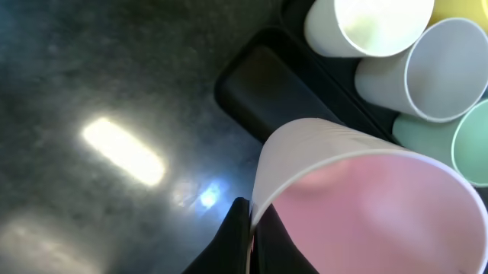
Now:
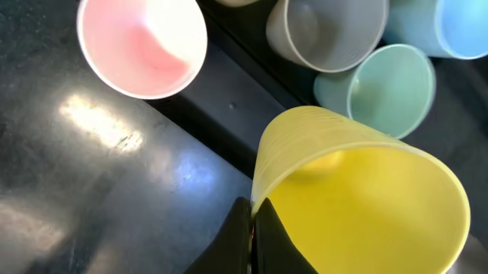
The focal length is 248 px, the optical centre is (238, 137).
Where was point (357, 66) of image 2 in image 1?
[459, 119]
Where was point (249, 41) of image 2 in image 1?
[336, 88]
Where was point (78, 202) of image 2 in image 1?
[171, 234]
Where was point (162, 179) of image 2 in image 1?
hidden
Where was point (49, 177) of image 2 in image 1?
[149, 209]
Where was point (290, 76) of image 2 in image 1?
[370, 120]
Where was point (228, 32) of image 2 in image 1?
[319, 80]
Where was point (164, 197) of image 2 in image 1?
hidden
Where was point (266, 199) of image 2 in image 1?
on the gripper
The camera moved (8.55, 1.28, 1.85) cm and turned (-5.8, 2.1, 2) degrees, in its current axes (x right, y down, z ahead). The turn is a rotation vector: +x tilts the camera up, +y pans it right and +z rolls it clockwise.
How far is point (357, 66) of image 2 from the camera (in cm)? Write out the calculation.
Same point in image 1: (459, 119)
Lens distortion: small
With the camera's turn undone = (459, 119) rotated by (5.8, -2.1, -2) degrees = (445, 87)
Parallax in x = 445 - 357 = 88 px
Pixels from centre = 445 - 238 = 207 px
Depth = (focal length * move right - pixels from centre * move ahead) / parallax = (248 * 8.55 - 207 * 1.85) / 88 = (2120.4 - 382.95) / 88 = 1737.45 / 88 = 19.7 cm
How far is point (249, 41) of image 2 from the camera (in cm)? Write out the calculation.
Same point in image 1: (336, 88)
Lens distortion: small
With the camera's turn undone = (336, 88) rotated by (5.8, -2.1, -2) degrees = (326, 59)
Parallax in x = 326 - 249 = 77 px
Pixels from centre = 326 - 238 = 88 px
Depth = (focal length * move right - pixels from centre * move ahead) / parallax = (248 * 8.55 - 88 * 1.85) / 77 = (2120.4 - 162.8) / 77 = 1957.6 / 77 = 25.4 cm
